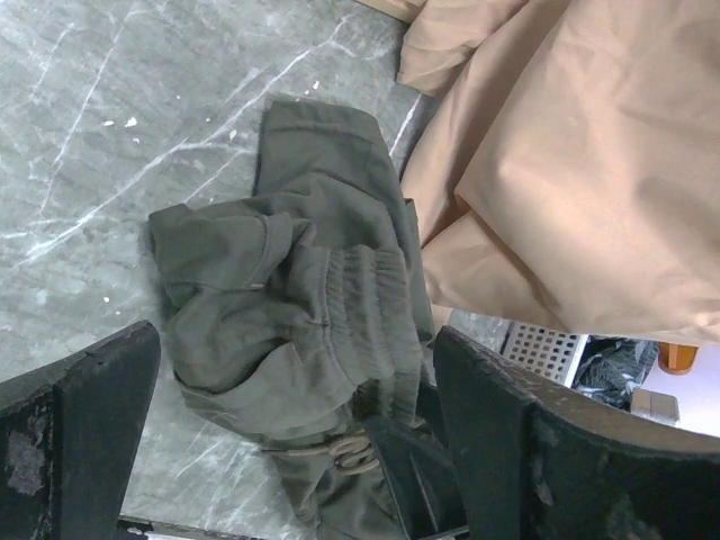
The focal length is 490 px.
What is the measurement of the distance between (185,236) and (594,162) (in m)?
0.287

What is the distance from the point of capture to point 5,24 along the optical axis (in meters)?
0.210

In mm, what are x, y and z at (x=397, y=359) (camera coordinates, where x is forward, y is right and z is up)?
(309, 23, -56)

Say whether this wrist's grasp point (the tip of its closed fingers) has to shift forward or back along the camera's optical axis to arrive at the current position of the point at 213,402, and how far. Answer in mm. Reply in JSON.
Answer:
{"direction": "forward", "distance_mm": 116}

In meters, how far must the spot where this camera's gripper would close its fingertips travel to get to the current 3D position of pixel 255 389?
0.136

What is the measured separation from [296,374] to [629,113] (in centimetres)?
28.8

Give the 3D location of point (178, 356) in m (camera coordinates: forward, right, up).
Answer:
(0.260, -0.101, -0.048)

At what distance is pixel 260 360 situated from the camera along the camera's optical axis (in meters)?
0.277

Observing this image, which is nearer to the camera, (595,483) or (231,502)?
(595,483)

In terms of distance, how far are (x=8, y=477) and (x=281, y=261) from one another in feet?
0.730

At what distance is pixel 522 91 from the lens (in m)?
0.362

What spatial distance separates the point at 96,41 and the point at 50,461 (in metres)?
0.236

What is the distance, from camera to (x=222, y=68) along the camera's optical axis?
297mm

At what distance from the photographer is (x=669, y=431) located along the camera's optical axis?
7.7cm

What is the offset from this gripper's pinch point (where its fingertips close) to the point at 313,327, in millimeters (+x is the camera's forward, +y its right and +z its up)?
(129, -7, -15)

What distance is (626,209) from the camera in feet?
1.177

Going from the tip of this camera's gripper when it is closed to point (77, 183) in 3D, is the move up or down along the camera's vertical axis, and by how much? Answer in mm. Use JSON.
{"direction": "up", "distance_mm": 65}

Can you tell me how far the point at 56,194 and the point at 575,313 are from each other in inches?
13.76

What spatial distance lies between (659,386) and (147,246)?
2.757ft

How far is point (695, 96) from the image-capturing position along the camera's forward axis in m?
0.333

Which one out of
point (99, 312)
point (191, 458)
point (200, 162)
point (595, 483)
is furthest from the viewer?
point (191, 458)

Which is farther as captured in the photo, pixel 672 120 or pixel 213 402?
pixel 672 120

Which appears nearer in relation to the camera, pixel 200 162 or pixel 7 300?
pixel 7 300

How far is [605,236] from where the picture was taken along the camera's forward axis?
357 mm

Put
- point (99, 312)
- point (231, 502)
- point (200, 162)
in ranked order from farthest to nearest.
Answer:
point (231, 502) → point (200, 162) → point (99, 312)

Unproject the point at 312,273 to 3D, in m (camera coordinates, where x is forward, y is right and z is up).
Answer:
(0.281, -0.028, -0.002)

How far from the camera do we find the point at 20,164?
0.737 feet
